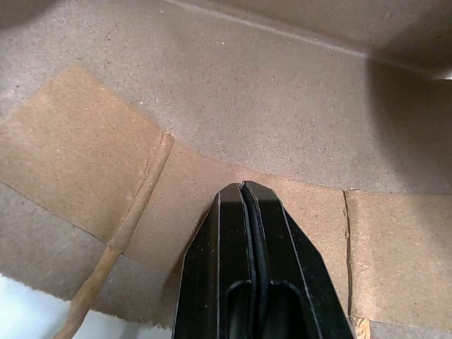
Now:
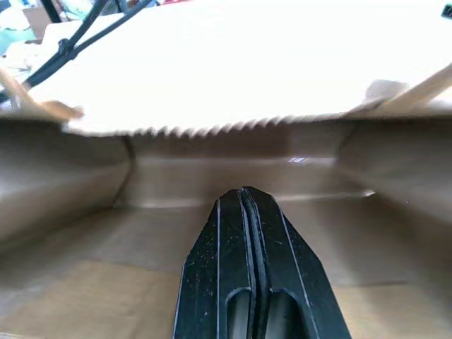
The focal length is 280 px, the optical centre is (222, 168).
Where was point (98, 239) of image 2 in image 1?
out of view
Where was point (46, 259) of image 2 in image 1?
out of view
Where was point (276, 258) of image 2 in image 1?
on the gripper
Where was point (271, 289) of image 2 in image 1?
on the gripper
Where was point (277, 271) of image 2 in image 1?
on the gripper
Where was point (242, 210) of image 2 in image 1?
on the gripper
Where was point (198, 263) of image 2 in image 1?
on the gripper
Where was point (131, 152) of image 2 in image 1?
out of view
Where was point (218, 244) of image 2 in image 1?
on the gripper
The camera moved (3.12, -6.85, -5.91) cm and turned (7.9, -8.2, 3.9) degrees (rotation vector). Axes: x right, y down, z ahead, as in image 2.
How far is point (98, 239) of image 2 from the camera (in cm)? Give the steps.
Match in image 1: out of view, so can't triangulate
Depth ~ 11.4 cm
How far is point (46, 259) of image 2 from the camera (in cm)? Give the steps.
Match in image 1: out of view, so can't triangulate
Depth ~ 9.9 cm
